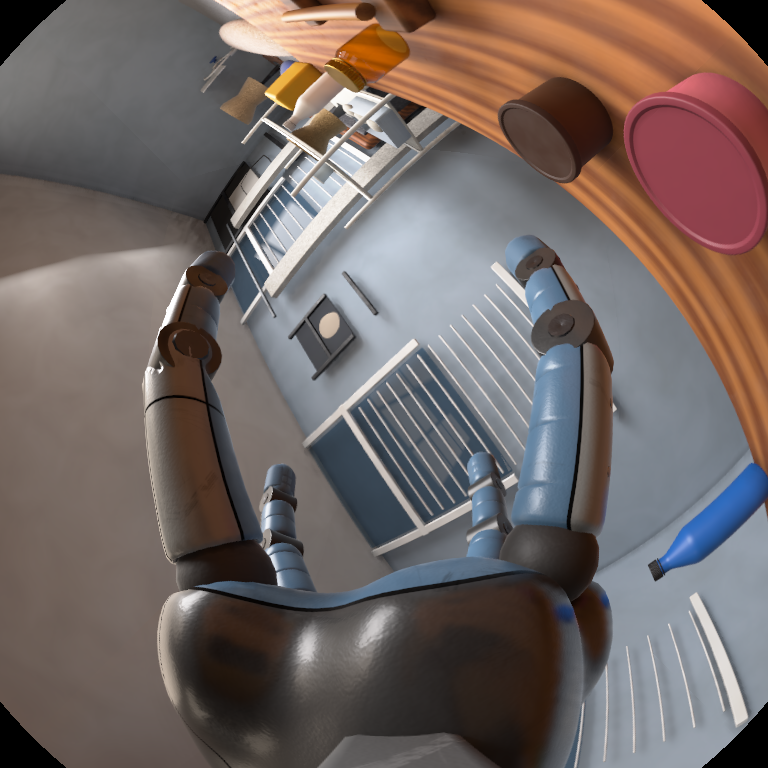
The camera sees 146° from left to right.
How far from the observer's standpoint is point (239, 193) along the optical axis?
2654 mm

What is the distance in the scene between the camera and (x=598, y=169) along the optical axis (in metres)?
0.224

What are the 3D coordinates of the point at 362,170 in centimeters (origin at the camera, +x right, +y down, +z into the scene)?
(-15.2, -151.3, 175.4)

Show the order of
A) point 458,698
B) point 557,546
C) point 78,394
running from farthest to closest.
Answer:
point 78,394 > point 557,546 > point 458,698

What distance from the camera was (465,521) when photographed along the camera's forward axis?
5.437 ft

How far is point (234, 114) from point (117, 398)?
279.7cm

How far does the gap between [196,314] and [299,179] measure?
2988 mm

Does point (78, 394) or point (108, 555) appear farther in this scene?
point (78, 394)

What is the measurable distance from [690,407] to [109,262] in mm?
4087

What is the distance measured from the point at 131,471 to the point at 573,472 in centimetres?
169.6

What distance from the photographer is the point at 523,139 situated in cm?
20.8

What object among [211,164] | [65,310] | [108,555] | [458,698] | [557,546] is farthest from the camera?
[211,164]

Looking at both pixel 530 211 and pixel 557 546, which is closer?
pixel 557 546

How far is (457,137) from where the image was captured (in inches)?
61.65

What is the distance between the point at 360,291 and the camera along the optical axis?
1881mm

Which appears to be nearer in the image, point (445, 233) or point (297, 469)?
point (445, 233)

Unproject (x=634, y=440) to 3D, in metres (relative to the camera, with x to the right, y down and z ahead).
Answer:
(1.331, 0.300, 1.187)

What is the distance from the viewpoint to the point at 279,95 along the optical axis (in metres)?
0.553

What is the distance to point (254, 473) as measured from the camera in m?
1.676

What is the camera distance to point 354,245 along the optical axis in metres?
1.985

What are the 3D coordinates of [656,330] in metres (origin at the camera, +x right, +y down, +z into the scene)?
(1.441, -0.283, 1.108)

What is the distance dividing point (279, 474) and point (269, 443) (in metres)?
1.941

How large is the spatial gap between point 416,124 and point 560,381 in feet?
7.709
